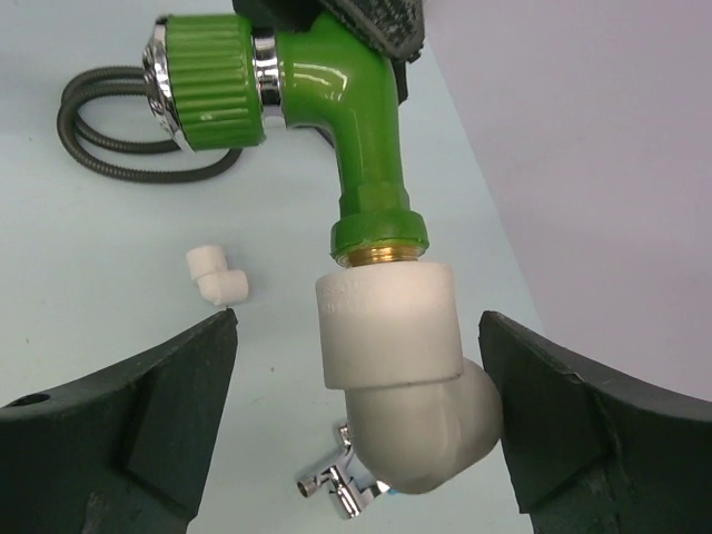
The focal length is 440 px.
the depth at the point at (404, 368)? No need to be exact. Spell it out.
Ten centimetres.

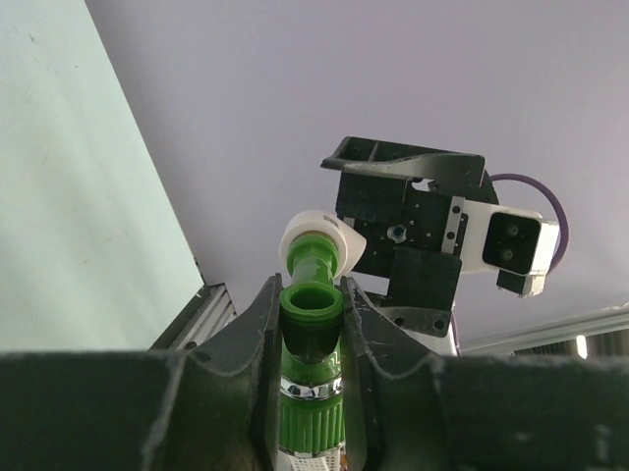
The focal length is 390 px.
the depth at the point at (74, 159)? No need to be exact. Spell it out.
Fifty-four centimetres.

